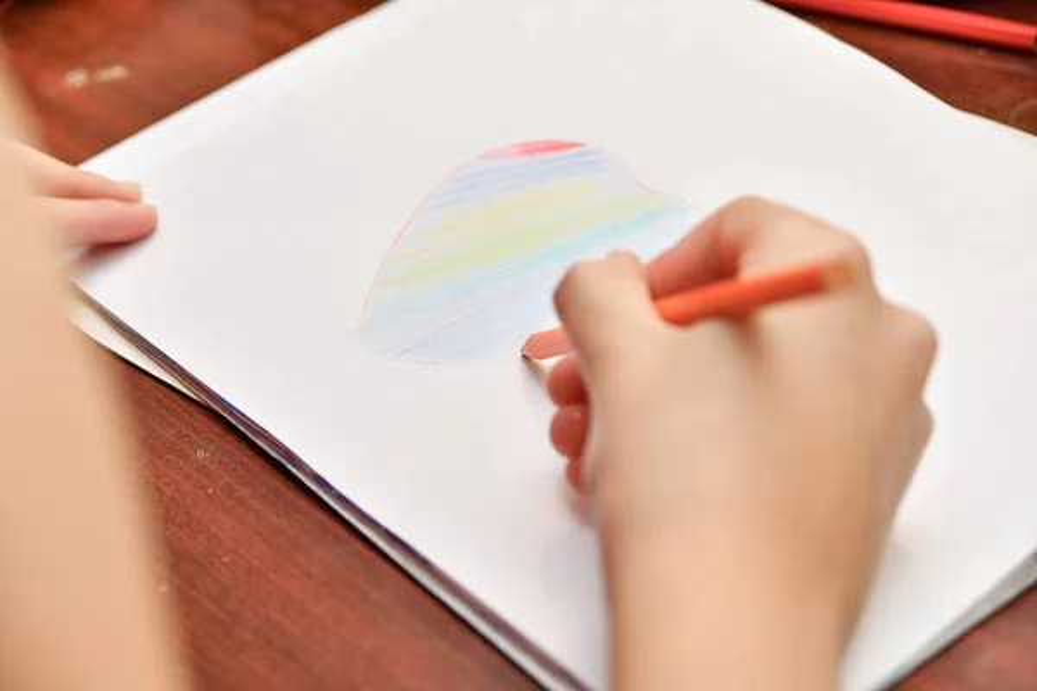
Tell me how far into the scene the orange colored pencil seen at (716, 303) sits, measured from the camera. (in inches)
19.1 inches
